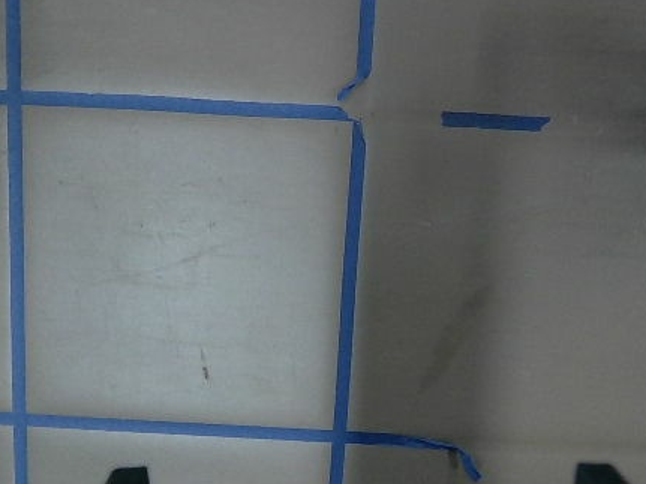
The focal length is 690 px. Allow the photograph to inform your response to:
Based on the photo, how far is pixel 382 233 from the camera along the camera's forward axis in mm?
494

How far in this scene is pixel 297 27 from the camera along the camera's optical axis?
46.6cm

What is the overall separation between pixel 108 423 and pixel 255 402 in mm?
112

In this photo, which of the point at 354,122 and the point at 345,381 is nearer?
the point at 354,122

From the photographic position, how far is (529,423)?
52.3cm

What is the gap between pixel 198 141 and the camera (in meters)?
0.482

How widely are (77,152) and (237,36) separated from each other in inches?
5.46

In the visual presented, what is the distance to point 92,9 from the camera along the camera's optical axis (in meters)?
0.464

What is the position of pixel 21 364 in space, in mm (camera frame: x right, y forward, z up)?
(-224, 515, -91)

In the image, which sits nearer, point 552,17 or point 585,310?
point 552,17

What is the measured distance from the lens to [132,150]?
1.584 feet

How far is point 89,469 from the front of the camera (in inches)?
20.96

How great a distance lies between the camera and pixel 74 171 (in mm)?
486

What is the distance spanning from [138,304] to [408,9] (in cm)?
28.2

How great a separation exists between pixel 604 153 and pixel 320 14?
0.720ft

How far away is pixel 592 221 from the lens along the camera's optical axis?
49.2cm

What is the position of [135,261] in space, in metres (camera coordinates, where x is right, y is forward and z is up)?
(-0.135, 0.499, -0.014)

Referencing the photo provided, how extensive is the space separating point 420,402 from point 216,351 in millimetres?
156

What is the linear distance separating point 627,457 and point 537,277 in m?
0.158

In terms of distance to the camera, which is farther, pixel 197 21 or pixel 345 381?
pixel 345 381

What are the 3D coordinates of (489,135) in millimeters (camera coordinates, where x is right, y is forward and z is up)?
(115, 480, 74)
